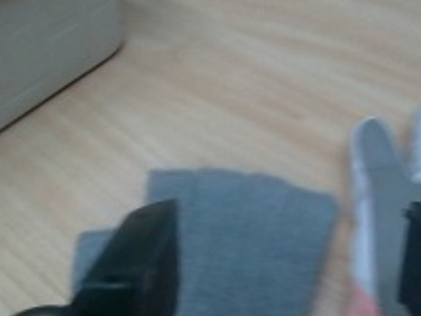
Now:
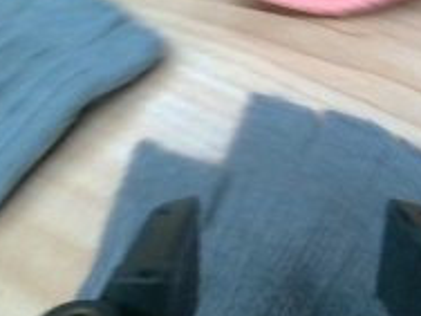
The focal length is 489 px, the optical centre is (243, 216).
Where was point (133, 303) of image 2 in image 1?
on the gripper
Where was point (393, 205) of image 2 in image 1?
on the gripper
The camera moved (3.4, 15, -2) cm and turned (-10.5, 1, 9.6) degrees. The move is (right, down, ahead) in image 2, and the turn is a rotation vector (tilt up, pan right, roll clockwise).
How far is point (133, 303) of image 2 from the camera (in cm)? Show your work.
In image 1: it moves with the camera, so can't triangulate
Depth ≈ 7.2 cm
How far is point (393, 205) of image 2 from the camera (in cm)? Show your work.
In image 1: it moves with the camera, so can't triangulate
Depth ≈ 9.7 cm
